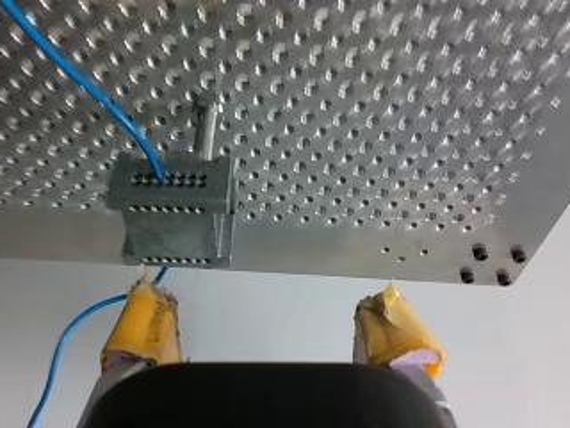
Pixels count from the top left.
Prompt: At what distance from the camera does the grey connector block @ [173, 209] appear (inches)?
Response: 7.7 in

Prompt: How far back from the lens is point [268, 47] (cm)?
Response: 29.5 cm

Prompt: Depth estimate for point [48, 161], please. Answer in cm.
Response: 35.3 cm

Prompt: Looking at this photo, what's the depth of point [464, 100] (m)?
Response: 0.323 m

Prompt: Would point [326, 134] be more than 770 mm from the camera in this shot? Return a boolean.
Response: false

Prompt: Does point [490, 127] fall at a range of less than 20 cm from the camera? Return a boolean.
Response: false

